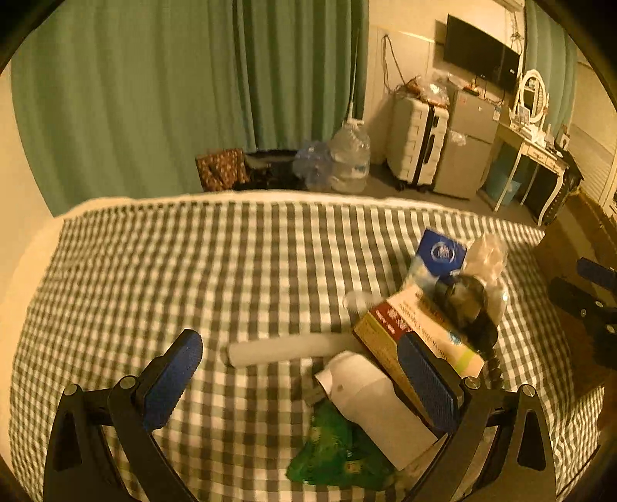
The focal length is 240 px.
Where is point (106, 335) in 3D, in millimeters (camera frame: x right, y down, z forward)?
(-204, 75, 182)

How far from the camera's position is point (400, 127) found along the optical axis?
4.163 ft

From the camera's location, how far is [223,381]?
0.548 feet

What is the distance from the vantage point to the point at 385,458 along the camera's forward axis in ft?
0.405

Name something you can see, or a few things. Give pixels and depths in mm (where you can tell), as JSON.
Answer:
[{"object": "checked cloth", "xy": [193, 270], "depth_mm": 233}, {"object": "water jug", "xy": [349, 158]}, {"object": "green packet", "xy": [336, 452], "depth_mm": 131}, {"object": "blue packet", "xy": [442, 253], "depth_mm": 201}, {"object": "suitcase", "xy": [417, 143], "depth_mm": 1196}, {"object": "medicine box", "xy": [420, 332]}]

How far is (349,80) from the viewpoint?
1.293 m

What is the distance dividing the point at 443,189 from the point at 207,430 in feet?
5.937

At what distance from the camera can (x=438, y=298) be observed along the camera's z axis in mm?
166

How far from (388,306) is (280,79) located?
71.73 inches

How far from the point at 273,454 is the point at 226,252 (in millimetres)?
201

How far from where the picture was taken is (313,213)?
278mm

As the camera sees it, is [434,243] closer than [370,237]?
Yes

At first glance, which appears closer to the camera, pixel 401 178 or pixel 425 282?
pixel 425 282

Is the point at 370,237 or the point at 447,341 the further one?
the point at 370,237

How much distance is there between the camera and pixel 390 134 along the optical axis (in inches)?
57.47

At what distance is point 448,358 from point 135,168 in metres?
0.923

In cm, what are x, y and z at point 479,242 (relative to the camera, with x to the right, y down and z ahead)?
(19.2, -2.3, 19.8)

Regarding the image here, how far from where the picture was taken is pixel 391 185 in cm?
150.3
